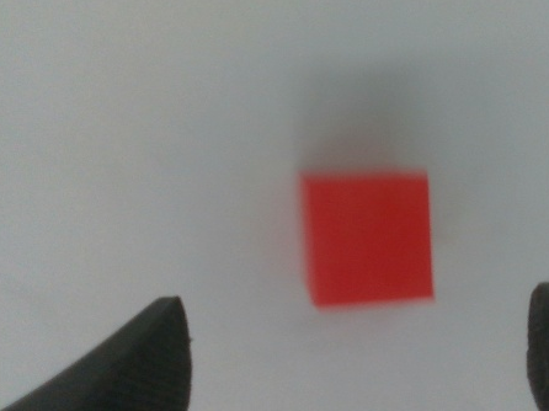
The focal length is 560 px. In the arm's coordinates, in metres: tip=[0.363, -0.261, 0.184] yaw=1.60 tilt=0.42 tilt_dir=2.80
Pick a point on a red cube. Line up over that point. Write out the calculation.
Red cube: pixel (366, 208)
Spot straight below the gripper: (324, 270)
Offset right in the picture ≈ 0.018 m
Offset up in the picture ≈ 0.022 m
Picture right, in the arm's axes = (cos(yaw), sin(yaw)) = (cos(1.60), sin(1.60)) = (-0.029, 1.000)
Picture up, in the arm's axes = (-sin(yaw), cos(yaw)) = (-1.000, -0.029)
Move = offset right × picture right + offset up × picture up = 0.018 × (-0.029, 1.000) + 0.022 × (-1.000, -0.029) = (-0.023, 0.017) m
New position = tip + move = (0.363, -0.261) + (-0.023, 0.017) = (0.340, -0.244) m
Length of the move = √((-0.023)² + 0.017²) = 0.029 m
Lined up before moving (within 0.02 m)? 0.029 ≥ 0.02, so no
